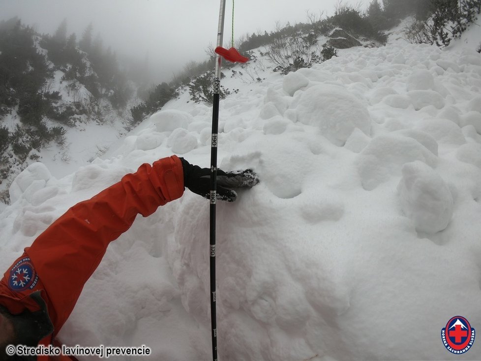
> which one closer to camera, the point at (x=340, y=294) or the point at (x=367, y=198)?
the point at (x=340, y=294)
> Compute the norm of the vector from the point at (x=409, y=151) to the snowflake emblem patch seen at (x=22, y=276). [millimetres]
It comes to 913 millimeters.
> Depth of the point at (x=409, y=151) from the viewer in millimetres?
It's about 723 millimeters away.
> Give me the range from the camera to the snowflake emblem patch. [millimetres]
482 millimeters.
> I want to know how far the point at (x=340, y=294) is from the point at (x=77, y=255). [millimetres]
I'd say 507 millimeters.
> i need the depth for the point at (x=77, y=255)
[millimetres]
That's 527 millimeters.
